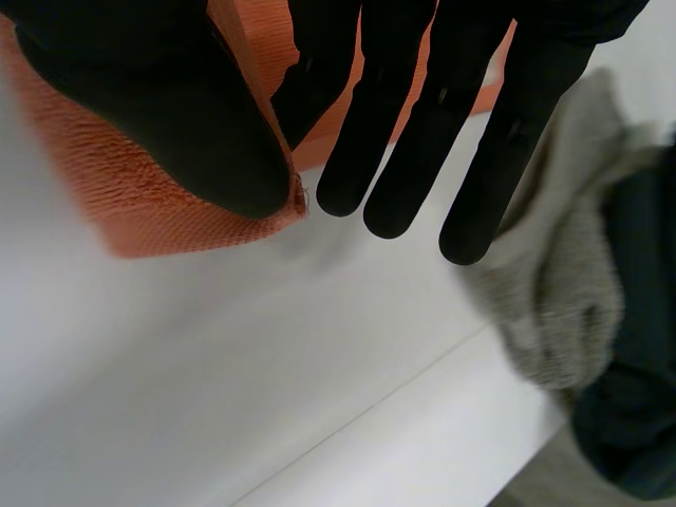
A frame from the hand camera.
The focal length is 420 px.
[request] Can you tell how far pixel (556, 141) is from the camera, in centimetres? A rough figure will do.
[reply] ~27 cm
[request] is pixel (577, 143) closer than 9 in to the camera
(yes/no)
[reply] no
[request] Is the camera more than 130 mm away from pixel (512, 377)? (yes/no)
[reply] yes
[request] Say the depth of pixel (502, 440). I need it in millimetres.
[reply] ~274 mm
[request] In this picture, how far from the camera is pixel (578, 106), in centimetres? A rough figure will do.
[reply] ~29 cm
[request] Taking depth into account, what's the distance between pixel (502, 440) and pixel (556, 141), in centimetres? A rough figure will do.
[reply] ~20 cm
